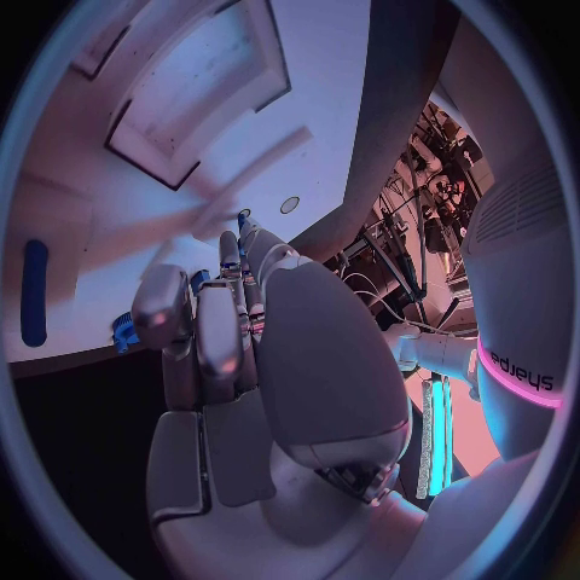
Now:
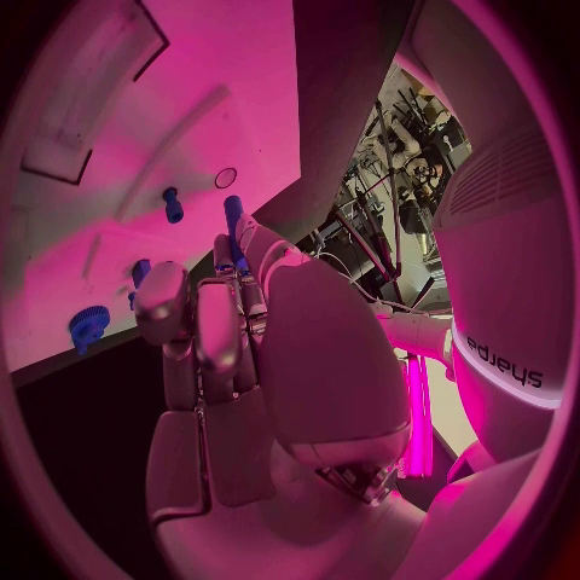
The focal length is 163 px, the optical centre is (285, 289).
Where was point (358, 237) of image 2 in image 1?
[383, 256]
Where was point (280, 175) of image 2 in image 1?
[328, 203]
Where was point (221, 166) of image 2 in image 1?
[289, 195]
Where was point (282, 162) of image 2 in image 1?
[331, 192]
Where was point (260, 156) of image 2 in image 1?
[317, 187]
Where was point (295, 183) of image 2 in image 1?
[337, 208]
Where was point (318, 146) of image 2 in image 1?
[360, 178]
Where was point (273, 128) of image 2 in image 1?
[332, 165]
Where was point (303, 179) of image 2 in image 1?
[344, 205]
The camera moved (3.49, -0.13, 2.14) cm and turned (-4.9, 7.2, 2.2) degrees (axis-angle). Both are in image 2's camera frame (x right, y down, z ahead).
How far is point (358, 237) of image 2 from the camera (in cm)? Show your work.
Match in image 1: (383, 256)
Lens distortion: too large to triangulate
Estimated depth ≈ 60.8 cm
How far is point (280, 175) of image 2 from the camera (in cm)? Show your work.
Match in image 1: (328, 203)
Lens distortion: too large to triangulate
Estimated depth ≈ 18.7 cm
